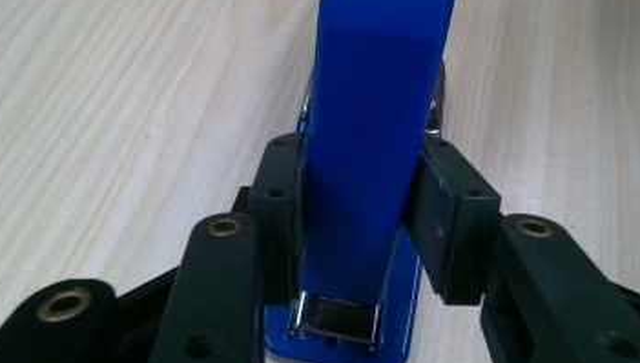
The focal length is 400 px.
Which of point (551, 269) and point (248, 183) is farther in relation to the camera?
point (248, 183)

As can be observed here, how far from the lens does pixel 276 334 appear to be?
0.409 ft

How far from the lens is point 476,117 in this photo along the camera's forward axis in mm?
167

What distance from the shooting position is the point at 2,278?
14.7cm

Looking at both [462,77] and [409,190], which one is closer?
[409,190]

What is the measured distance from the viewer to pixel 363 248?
9.2 centimetres

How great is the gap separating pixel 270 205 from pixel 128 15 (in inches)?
7.00

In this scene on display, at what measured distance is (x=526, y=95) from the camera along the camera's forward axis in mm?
171

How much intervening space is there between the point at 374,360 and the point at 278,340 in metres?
0.03

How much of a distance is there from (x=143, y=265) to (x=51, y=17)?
0.15 m

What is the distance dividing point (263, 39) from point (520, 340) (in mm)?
169

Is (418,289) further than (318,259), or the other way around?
(418,289)

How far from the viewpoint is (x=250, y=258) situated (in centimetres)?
6.5

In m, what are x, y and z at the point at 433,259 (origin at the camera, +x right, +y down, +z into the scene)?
(0.024, 0.016, 0.082)

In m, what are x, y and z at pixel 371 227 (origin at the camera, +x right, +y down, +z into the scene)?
(0.012, 0.010, 0.089)

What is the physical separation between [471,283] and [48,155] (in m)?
0.17

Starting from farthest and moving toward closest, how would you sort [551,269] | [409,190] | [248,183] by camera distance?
[248,183] > [409,190] > [551,269]

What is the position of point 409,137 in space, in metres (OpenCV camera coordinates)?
(0.018, -0.009, 0.080)

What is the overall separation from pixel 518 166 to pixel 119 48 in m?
0.19

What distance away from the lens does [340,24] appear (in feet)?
0.23

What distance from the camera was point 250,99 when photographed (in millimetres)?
176

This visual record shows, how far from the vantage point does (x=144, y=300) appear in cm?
6.8

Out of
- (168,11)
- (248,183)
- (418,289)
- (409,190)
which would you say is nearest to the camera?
(409,190)
